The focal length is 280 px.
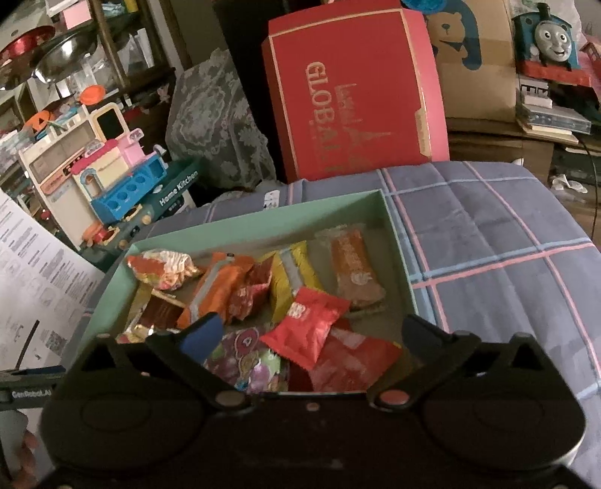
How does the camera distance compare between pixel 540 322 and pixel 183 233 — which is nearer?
pixel 540 322

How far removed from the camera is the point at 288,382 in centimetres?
20.6

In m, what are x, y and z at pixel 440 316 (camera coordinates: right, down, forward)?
(0.123, 0.065, 0.239)

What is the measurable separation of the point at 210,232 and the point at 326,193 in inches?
7.48

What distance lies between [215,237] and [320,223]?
0.476ft

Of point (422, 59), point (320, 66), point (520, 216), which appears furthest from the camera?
point (320, 66)

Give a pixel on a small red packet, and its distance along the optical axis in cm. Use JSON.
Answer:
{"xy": [308, 324], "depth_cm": 22.1}

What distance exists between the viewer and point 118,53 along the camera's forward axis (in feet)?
2.503

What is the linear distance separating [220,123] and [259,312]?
2.596 ft

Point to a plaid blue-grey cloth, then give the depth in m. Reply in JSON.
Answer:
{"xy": [488, 241], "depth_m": 0.282}

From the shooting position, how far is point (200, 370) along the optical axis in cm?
6.5

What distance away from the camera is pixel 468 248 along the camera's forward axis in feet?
0.937

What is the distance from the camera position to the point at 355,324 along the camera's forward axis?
24.3 centimetres

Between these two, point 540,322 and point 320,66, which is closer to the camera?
point 540,322

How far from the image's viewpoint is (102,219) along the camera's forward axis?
2.290ft

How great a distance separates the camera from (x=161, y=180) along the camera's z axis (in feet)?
2.897

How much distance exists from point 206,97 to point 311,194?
0.762 m

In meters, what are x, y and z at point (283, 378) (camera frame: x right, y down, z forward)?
(-0.023, 0.104, 0.206)

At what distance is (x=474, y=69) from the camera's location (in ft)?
1.393
